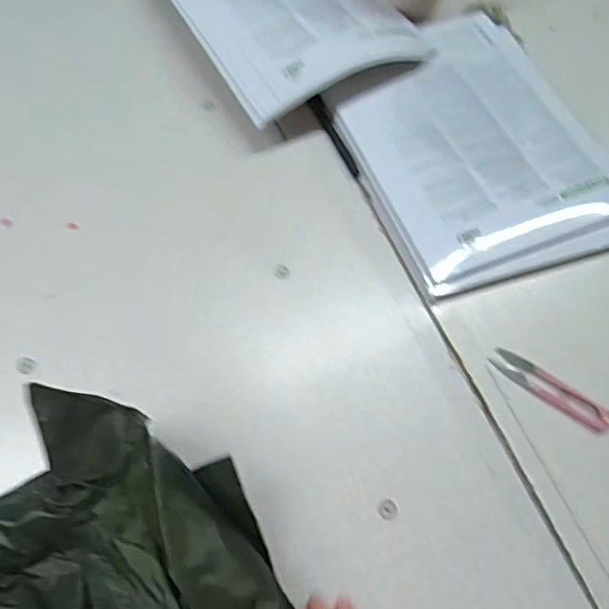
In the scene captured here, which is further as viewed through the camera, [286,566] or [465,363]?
[465,363]

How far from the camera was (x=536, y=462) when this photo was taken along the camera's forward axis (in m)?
0.479

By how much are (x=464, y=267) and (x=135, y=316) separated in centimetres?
30.3

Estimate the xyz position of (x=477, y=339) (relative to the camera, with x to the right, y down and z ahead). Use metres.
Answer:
(0.152, 0.030, 0.517)

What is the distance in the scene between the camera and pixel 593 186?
0.555 m

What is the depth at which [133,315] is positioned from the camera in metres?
0.525

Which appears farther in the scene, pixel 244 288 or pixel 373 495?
pixel 244 288

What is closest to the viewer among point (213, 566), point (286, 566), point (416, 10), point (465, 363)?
point (213, 566)

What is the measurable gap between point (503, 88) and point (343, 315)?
12.18 inches

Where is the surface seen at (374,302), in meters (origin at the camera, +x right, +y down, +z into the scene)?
(0.063, -0.002, 0.524)

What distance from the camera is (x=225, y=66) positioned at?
58.4 cm

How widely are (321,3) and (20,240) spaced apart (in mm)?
402

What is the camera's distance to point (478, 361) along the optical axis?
0.509 metres

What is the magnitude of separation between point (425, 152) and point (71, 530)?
454mm

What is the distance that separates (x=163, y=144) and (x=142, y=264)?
0.142m

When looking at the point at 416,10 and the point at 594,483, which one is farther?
the point at 416,10

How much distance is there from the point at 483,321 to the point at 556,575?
202mm

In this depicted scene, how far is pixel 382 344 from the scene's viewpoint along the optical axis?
1.672 ft

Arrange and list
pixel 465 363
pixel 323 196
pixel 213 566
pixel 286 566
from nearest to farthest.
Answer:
pixel 213 566 → pixel 286 566 → pixel 465 363 → pixel 323 196

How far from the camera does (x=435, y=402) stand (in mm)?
494

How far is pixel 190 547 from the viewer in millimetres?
384

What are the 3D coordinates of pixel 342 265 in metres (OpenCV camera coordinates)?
(0.036, -0.037, 0.539)

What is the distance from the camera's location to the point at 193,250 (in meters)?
0.551
